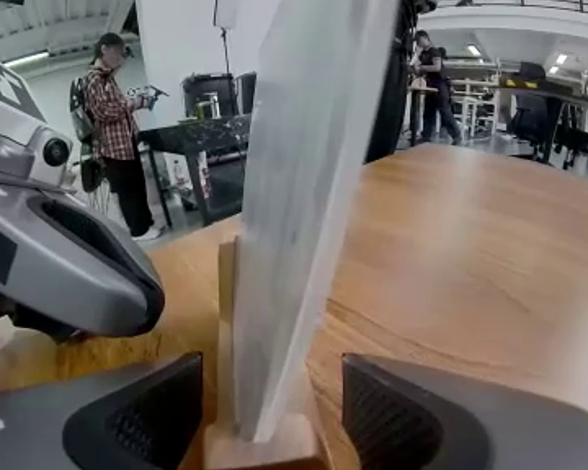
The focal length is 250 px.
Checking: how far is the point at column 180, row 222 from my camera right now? Around 188.9 centimeters
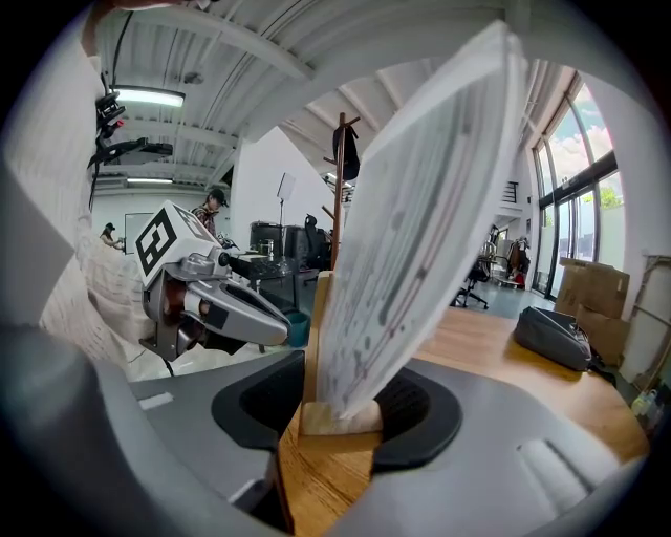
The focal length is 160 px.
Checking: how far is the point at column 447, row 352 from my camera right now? Around 36.8 centimeters
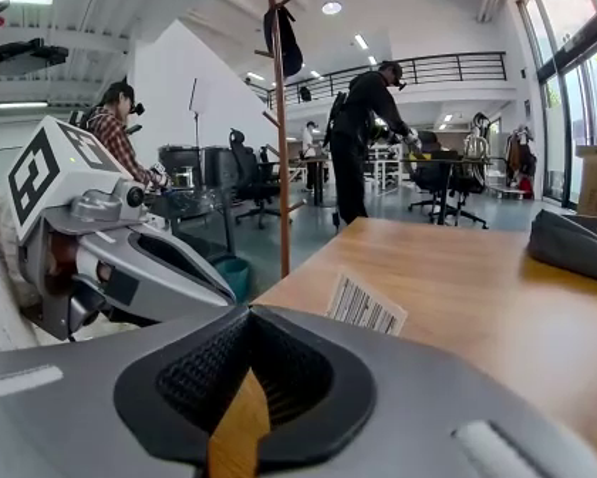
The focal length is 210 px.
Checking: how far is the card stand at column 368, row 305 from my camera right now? Around 20.2 centimeters
